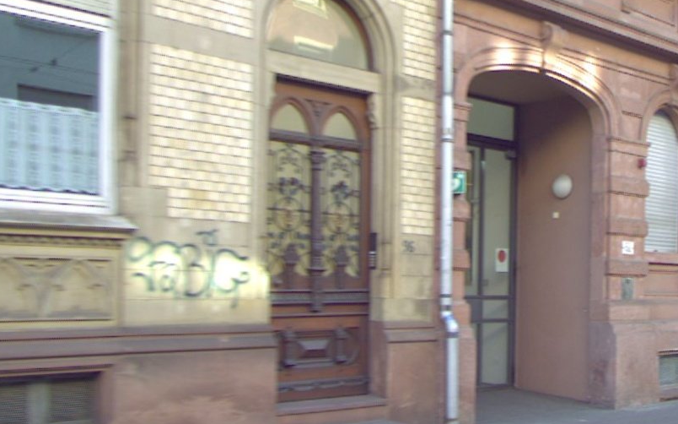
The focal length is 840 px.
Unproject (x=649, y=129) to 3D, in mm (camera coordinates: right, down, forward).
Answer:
(4034, -1035, 10613)

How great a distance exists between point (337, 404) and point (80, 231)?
2.56 m

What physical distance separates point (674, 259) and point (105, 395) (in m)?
7.53

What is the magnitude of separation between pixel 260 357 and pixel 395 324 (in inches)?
58.4

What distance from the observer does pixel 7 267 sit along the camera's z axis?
5.99 m

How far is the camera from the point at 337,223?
783 cm

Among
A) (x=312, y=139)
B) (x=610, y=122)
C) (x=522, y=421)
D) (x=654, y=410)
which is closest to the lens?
(x=312, y=139)

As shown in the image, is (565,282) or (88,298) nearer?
(88,298)

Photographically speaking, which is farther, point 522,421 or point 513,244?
point 513,244

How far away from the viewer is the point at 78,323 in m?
6.20

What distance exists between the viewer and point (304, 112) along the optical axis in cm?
760

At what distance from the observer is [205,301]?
22.0 feet

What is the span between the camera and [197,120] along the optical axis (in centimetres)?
679

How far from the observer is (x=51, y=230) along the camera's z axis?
6084 mm

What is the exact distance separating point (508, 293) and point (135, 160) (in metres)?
5.89

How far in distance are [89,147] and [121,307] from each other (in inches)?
47.3

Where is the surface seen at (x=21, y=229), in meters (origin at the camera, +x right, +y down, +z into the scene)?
(-2.13, 0.12, 5.97)

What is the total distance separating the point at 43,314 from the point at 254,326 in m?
1.62

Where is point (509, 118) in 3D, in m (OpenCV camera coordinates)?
(2.33, -1.22, 11.35)

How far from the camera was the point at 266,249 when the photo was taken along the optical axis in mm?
7208

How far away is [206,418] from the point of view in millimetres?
6548

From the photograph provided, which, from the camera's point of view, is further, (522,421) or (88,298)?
(522,421)

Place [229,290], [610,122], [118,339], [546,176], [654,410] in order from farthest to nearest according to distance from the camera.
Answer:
[546,176] → [610,122] → [654,410] → [229,290] → [118,339]
